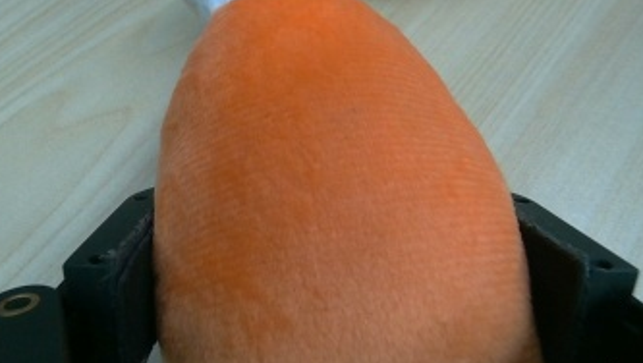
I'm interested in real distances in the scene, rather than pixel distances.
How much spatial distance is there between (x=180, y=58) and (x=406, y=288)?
0.11m

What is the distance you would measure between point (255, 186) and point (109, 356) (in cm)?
3.6

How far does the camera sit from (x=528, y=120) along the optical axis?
0.14 m

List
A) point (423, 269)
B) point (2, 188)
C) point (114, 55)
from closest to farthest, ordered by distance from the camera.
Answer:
point (423, 269)
point (2, 188)
point (114, 55)

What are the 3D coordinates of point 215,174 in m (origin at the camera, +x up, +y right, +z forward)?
(0.001, -0.018, 0.068)

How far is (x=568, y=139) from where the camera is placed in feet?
0.46

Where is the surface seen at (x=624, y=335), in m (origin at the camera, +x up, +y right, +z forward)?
(-0.024, 0.047, 0.068)

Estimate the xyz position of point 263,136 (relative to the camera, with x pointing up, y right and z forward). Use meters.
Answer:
(0.007, -0.009, 0.067)

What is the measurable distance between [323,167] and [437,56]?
0.326 ft

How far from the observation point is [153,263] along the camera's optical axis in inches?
2.95

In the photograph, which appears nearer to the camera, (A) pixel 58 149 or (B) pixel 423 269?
(B) pixel 423 269

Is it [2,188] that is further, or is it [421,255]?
[2,188]

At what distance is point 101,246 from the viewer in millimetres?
67

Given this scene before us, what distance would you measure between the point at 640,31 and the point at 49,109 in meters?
0.20

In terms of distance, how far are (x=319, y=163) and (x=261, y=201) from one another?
0.035 feet

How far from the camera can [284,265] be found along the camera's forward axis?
0.06 m

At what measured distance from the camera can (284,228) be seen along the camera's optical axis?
62 millimetres

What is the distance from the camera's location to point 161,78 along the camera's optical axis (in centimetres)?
13.5

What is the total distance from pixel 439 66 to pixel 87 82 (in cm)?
11.8

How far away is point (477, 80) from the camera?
0.14m

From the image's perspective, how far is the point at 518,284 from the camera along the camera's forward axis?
70mm

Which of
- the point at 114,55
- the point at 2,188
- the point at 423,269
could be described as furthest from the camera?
the point at 114,55
